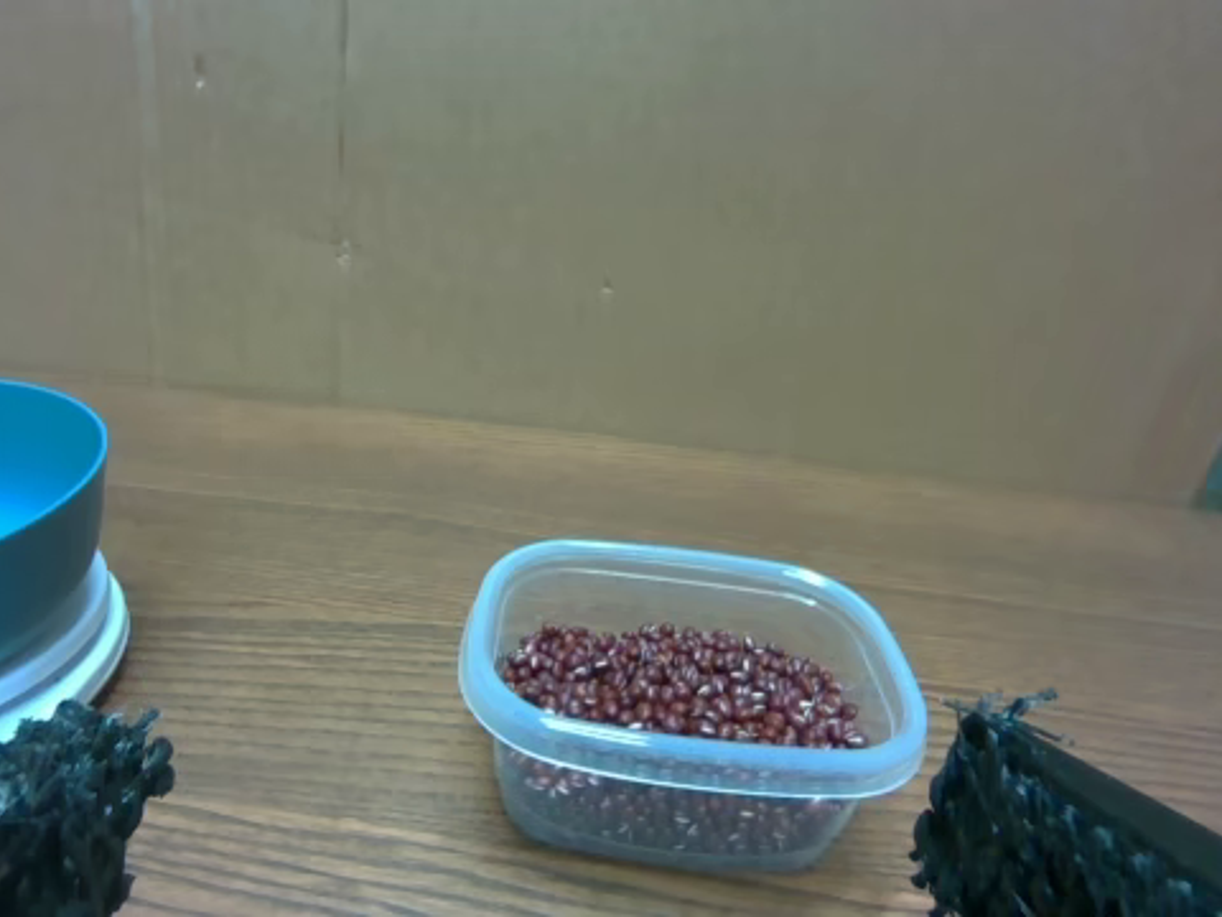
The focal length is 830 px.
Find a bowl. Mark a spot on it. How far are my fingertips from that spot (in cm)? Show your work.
Where the fingertips would meet: at (546, 757), depth ≈ 9.5 cm
Bowl: at (653, 798), depth ≈ 25.9 cm
Forward = object depth − fingertip depth = 25.9 − 9.5 = 16.4 cm
Right of the fingertips ≈ 3.3 cm
Down from the fingertips ≈ 7.3 cm
Total distance = √(forward² + right² + down²) = √(16.4² + 3.3² + 7.3²) = 18.3 cm
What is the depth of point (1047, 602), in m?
0.476
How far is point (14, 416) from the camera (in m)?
0.360
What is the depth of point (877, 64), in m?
0.512
